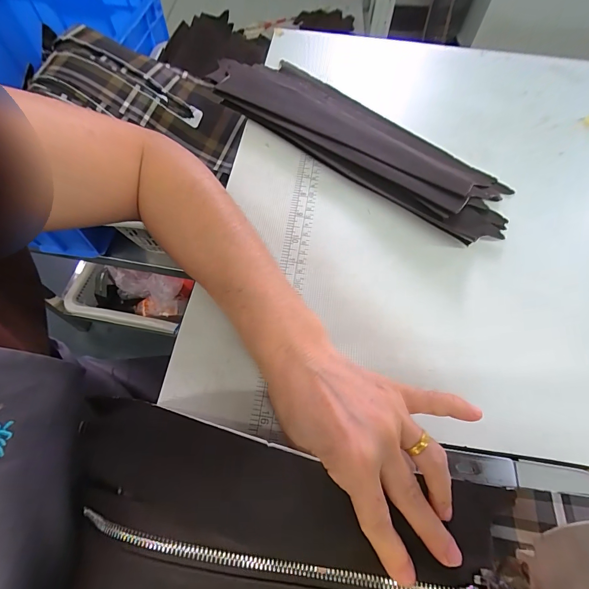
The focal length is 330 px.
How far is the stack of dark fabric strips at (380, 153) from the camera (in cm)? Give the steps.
Edges: (219, 65), (506, 225)
Real size ≈ 34.8 cm
Size in the image = √((506 - 219)² + (225 - 65)²) = 329 px
Depth = focal length · real size / size in the image = 330 · 34.8 / 329 = 34.9 cm
